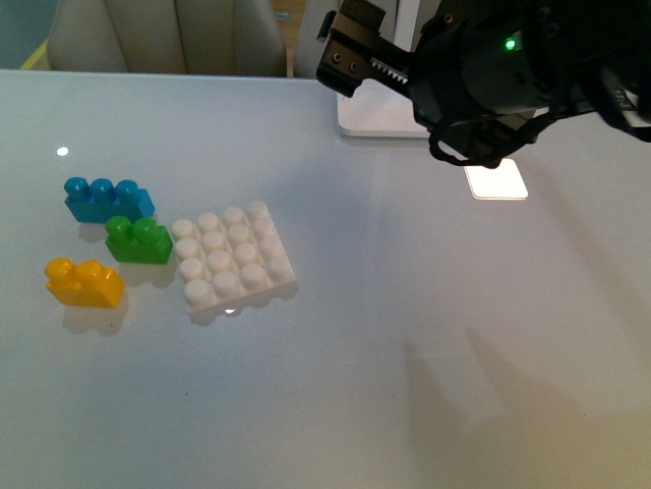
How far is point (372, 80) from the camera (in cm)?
26.2
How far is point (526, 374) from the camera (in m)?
0.429
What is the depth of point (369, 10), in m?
0.263
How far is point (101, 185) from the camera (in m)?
0.505
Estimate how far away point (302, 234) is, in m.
0.524
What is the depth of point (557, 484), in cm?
36.6
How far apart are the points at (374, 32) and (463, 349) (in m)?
0.341
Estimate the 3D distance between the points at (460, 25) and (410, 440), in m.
0.354
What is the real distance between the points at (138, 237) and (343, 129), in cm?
37.3
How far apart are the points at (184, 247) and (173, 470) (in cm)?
23.9
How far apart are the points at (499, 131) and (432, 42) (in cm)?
9.1
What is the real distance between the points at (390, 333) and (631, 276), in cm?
31.3
